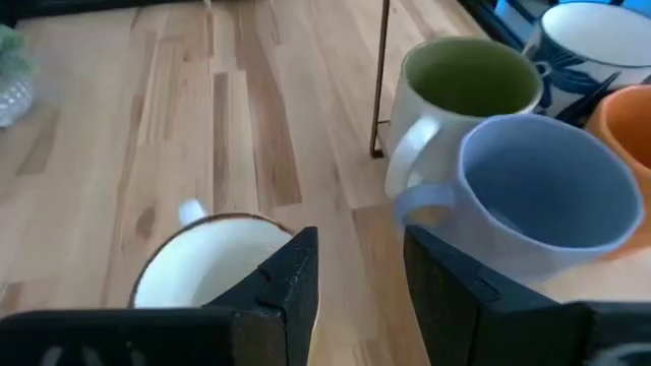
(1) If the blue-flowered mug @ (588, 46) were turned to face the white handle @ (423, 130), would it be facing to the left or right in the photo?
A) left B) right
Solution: A
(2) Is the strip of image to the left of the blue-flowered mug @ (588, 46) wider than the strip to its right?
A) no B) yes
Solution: B
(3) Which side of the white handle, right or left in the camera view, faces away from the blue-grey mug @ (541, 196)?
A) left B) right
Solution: A
